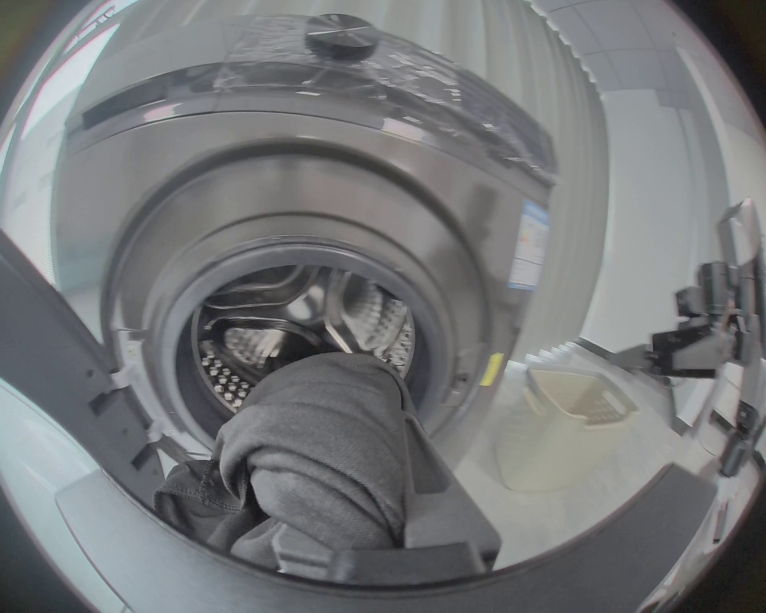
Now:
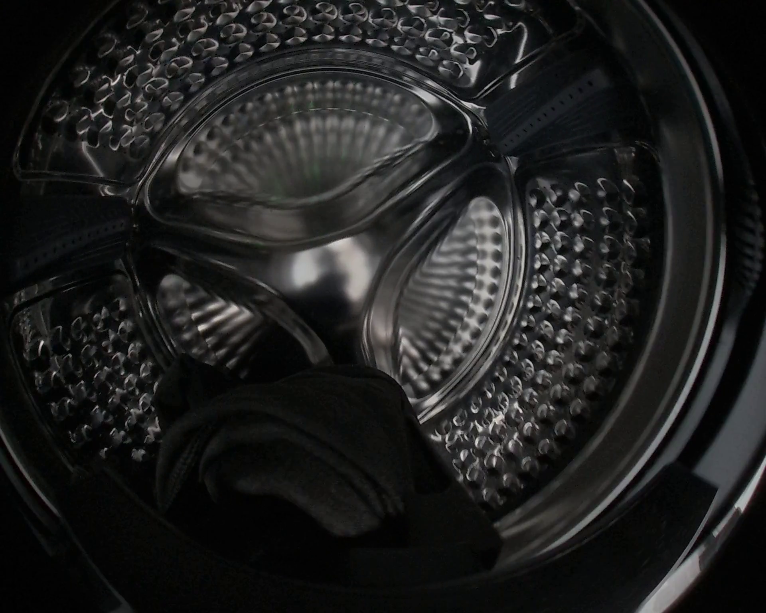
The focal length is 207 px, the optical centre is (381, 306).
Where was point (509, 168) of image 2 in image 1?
hidden
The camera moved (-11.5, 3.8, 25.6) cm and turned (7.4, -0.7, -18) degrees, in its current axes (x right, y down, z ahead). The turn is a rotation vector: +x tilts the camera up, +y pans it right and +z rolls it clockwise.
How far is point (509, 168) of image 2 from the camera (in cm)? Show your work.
Match in image 1: hidden, so can't triangulate
Depth ~ 21.1 cm
